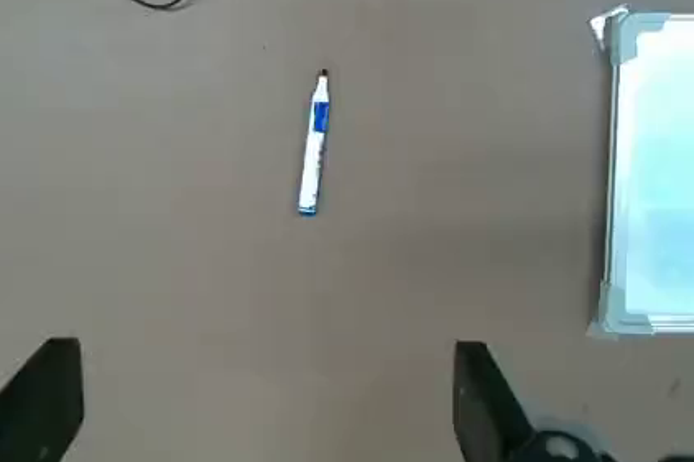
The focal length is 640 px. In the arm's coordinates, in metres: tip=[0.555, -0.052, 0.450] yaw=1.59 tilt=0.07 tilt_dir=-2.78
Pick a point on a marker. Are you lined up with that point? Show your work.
Marker: pixel (311, 147)
Going straight down, the gripper lands at: (315, 168)
Offset right in the image: about -0.003 m
Offset up in the image: about 0.020 m
Image right, in the arm's axes = (cos(yaw), sin(yaw)) = (cos(1.59), sin(1.59)) = (-0.019, 1.000)
Image up, in the arm's axes = (-sin(yaw), cos(yaw)) = (-1.000, -0.019)
Move = offset right * image right + offset up * image up = -0.003 * (-0.019, 1.000) + 0.020 * (-1.000, -0.019) = (-0.020, -0.003) m
New position = tip + move = (0.555, -0.052) + (-0.020, -0.003) = (0.535, -0.055) m
Length of the move = sqrt((-0.020)^2 + (-0.003)^2) = 0.02022 m
Lined up (within 0.02 m)? 0.02022 >= 0.02, so no
